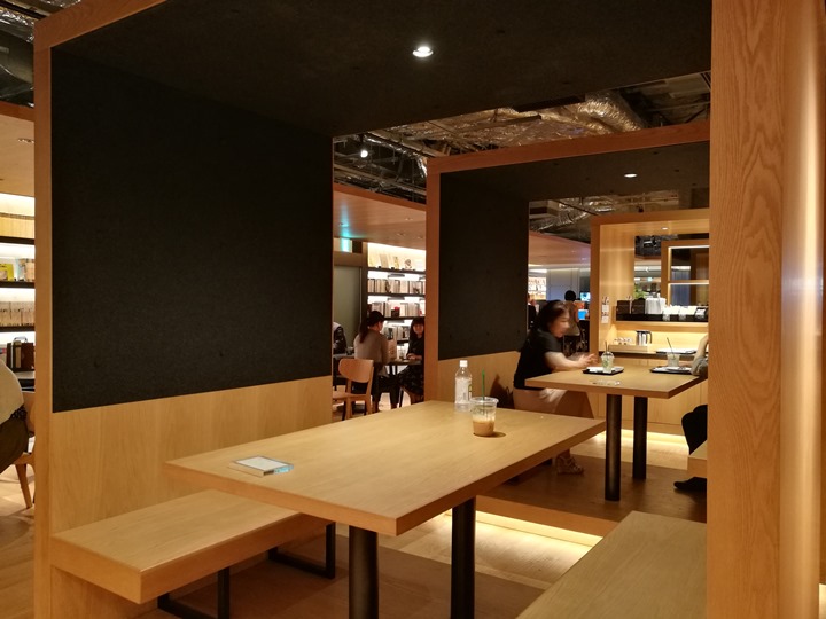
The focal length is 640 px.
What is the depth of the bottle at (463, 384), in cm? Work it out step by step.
Opposite edges: (463, 359), (463, 410)
Actual size ≈ 21.6 cm
Apparent size = 410 − 359 = 51 px
Distance = focal length × actual size / apparent size = 640 × 21.6 / 51 = 271.1 cm
